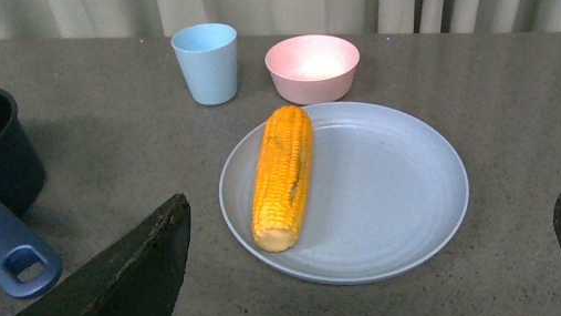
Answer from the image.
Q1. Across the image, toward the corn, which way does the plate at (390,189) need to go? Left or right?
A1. left

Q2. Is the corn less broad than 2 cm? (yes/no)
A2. no

